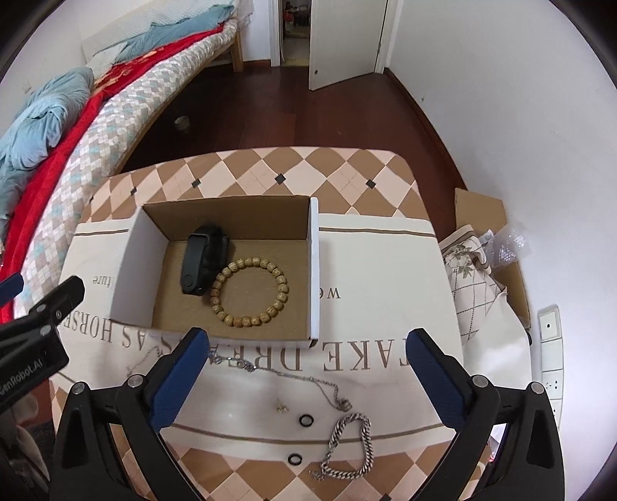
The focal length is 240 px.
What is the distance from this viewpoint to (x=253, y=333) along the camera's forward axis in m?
0.218

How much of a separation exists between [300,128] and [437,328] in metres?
1.113

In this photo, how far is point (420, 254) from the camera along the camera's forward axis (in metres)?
0.262

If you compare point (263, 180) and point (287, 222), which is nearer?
point (287, 222)

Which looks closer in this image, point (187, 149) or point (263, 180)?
point (263, 180)

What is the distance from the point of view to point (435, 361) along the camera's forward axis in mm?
76

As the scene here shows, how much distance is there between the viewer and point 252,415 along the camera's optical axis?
186 mm

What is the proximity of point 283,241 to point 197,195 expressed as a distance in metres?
0.141

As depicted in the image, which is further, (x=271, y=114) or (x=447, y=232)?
(x=271, y=114)

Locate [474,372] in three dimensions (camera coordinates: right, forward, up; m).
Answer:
(0.409, 0.428, -0.269)

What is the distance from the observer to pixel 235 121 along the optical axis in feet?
3.551

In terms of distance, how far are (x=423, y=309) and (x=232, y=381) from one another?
8.32 inches

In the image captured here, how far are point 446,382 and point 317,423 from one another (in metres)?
0.165

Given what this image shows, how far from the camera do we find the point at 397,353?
21.4 centimetres

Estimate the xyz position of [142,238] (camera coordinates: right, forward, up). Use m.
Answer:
(-0.169, 0.202, 0.024)

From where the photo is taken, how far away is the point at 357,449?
173mm

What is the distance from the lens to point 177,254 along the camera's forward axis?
24.9cm
